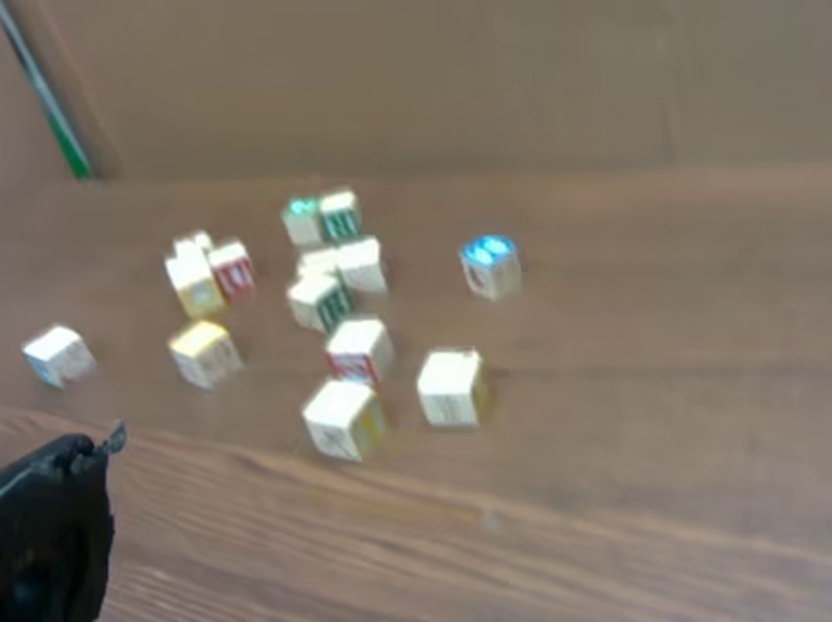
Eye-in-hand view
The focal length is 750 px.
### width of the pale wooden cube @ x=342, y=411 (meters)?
0.044

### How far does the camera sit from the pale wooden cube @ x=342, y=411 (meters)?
0.412

